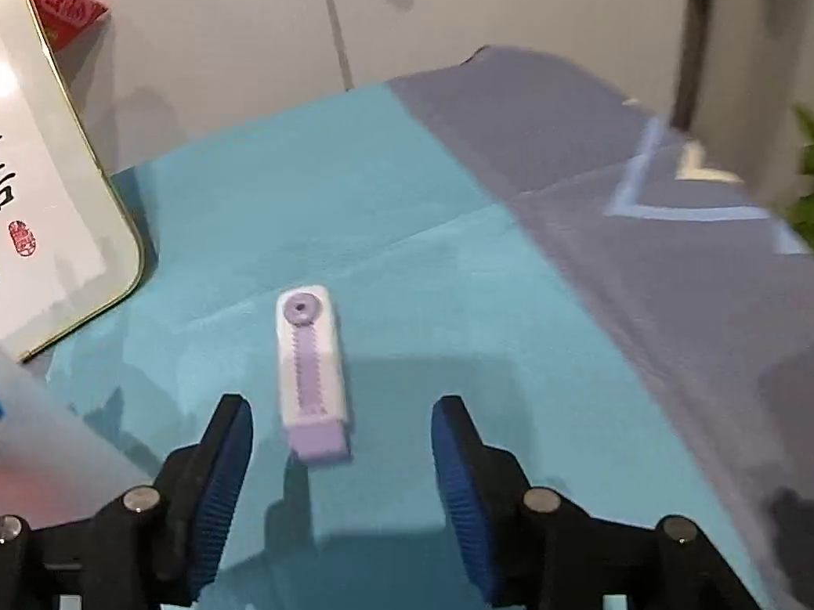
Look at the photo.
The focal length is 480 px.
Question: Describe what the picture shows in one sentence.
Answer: A black two-fingered gripper with blue pads reaches toward a small white and purple object on a blue and grey cloth, with a framed piece bearing black writing and a red seal at the left.

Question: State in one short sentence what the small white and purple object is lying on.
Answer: The white and purple object is lying on the blue part of the cloth.

Question: 50 mm of clearance, enough for the purple-white correction tape at (312,375)?
Answer: yes

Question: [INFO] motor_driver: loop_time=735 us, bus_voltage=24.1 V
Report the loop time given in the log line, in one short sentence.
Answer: The loop time is 735 us.

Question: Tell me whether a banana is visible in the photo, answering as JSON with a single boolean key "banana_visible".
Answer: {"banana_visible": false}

